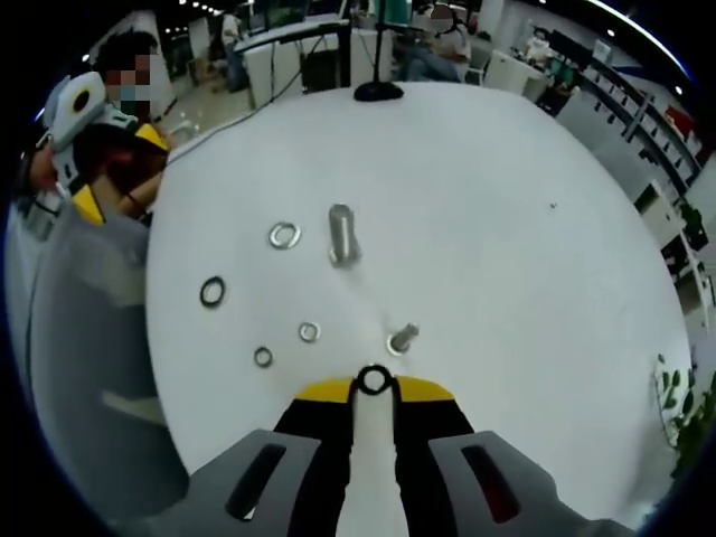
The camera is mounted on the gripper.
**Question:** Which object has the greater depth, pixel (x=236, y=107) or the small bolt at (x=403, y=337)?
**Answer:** Between pixel (x=236, y=107) and the small bolt at (x=403, y=337), the more distant from the lens is pixel (x=236, y=107).

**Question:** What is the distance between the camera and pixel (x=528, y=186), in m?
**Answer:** In this image, the depth of pixel (x=528, y=186) is roughly 0.305 m.

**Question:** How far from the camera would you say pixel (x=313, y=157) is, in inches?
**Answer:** Measured from the camera, pixel (x=313, y=157) is 12.0 in away.

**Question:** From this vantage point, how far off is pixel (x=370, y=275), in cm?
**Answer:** Seen from the camera, pixel (x=370, y=275) lies at a depth of 22.5 cm.

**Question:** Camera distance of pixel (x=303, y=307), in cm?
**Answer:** From the lens, pixel (x=303, y=307) is about 20.9 cm away.

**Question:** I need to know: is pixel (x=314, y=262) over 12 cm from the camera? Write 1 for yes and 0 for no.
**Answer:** 1

